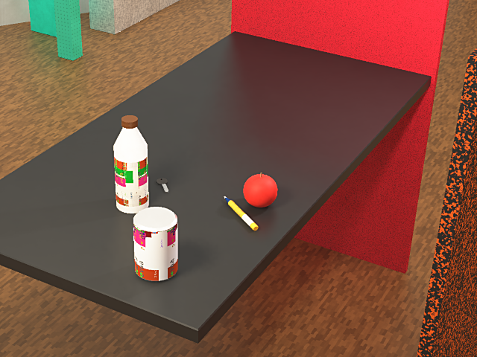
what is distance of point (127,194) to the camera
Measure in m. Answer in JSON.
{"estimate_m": 1.69}

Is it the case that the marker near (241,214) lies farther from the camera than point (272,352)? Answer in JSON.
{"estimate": false}

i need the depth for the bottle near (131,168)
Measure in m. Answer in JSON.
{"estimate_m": 1.67}

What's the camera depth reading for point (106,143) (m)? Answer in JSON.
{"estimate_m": 1.95}

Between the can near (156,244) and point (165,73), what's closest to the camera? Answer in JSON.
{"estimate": "can near (156,244)"}

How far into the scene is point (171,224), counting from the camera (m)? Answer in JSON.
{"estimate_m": 1.49}

